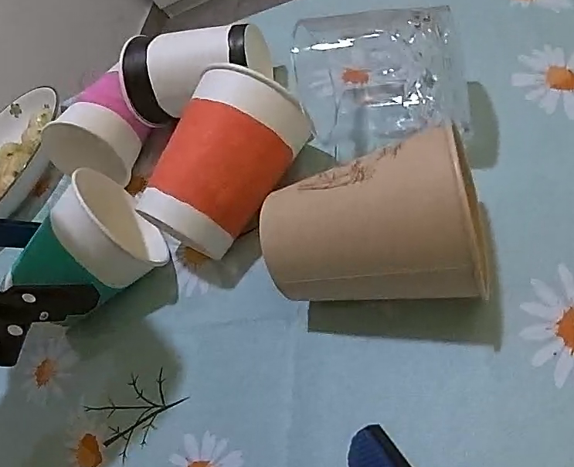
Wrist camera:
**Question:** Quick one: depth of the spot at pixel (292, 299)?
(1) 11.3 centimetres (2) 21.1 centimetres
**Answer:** (2)

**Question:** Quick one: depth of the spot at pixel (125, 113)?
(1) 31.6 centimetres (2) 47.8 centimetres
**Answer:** (1)

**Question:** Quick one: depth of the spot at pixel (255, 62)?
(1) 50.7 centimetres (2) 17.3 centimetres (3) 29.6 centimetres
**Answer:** (3)

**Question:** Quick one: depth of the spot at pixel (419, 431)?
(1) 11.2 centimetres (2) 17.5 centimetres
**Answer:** (2)

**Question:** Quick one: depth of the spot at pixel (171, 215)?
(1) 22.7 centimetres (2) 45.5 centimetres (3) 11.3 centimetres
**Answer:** (1)

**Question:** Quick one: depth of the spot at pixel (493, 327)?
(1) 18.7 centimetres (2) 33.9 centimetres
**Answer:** (1)

